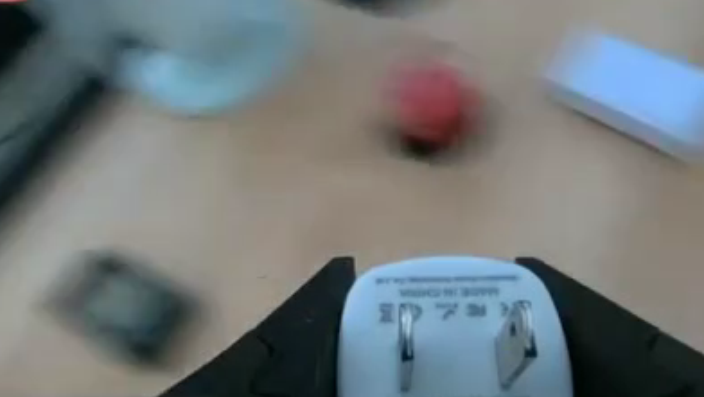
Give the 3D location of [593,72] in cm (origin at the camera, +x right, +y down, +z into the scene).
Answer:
(9.9, -5.1, 23.2)

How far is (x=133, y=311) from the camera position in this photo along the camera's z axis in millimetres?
249

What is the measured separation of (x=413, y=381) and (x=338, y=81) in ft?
0.80

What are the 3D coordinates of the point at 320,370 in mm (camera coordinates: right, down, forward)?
(-4, 20, 69)

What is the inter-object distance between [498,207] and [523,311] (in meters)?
0.16

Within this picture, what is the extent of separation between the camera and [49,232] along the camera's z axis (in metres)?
0.32

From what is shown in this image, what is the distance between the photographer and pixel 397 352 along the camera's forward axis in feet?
0.25

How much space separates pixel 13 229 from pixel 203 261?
13.1 cm

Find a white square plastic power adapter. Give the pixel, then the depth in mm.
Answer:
(453, 369), 74 mm

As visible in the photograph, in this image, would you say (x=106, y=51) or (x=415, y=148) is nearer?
(x=415, y=148)

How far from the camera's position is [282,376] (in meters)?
0.06

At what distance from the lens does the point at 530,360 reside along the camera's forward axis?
72 mm

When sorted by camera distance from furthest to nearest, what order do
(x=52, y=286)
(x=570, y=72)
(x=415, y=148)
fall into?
1. (x=52, y=286)
2. (x=415, y=148)
3. (x=570, y=72)

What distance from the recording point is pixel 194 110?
12.77 inches

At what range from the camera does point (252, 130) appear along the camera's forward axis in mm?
305

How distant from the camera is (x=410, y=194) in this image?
0.823ft

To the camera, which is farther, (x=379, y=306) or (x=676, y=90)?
(x=676, y=90)

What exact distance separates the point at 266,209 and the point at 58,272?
0.11 m
